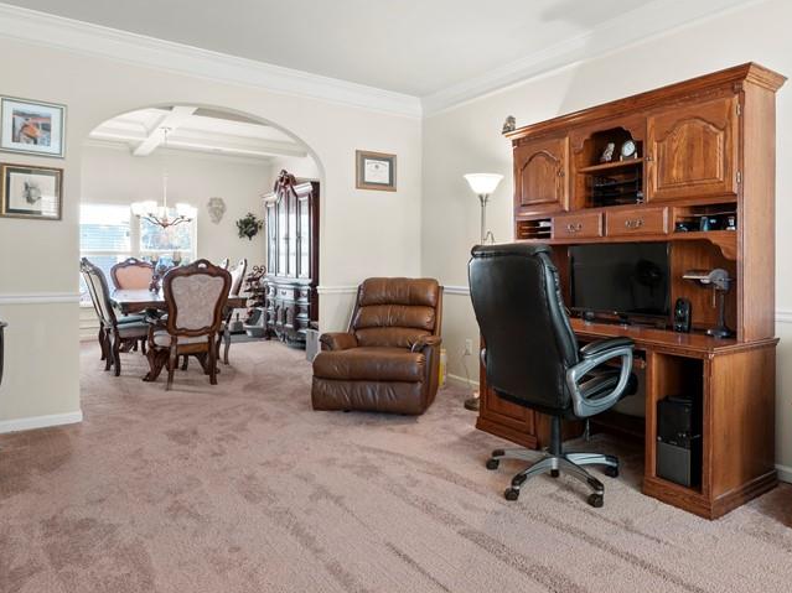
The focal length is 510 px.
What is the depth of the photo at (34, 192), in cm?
336.9
